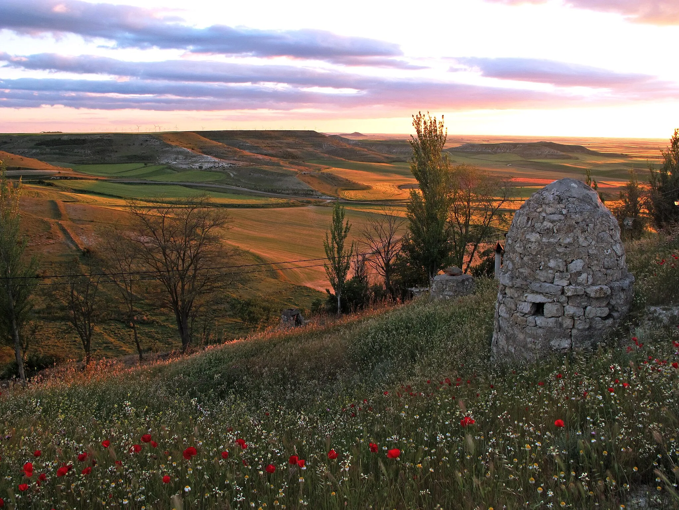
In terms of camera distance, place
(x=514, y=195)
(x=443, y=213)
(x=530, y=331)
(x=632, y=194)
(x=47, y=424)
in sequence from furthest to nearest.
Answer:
(x=514, y=195) > (x=632, y=194) > (x=443, y=213) > (x=530, y=331) > (x=47, y=424)

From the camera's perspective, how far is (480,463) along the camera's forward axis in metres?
3.91

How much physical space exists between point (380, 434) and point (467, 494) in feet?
6.92

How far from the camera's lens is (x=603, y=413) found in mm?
4809

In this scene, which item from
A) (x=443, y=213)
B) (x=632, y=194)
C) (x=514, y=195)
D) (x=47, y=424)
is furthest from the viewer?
(x=514, y=195)

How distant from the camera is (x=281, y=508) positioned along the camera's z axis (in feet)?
11.2

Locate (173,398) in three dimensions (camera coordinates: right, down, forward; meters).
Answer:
(-3.40, 2.93, 9.10)

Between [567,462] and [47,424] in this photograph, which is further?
[47,424]

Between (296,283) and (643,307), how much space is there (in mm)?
36658

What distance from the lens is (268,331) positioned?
62.7 feet

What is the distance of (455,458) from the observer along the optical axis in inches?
167

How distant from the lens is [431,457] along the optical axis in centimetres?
426

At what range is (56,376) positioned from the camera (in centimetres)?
1598

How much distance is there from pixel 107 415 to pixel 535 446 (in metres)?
7.49

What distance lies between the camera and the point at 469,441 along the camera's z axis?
3.82 m

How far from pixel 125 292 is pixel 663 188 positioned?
37.2 meters

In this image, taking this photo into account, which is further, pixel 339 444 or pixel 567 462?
pixel 339 444

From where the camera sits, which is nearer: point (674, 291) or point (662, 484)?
point (662, 484)

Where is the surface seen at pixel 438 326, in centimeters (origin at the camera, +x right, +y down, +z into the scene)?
(267, 192, 1205)

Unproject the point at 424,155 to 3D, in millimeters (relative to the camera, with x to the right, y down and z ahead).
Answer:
(5208, -6085, 27406)

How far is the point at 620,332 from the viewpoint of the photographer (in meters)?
7.53

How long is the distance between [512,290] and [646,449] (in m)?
4.57

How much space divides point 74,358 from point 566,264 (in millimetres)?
29140
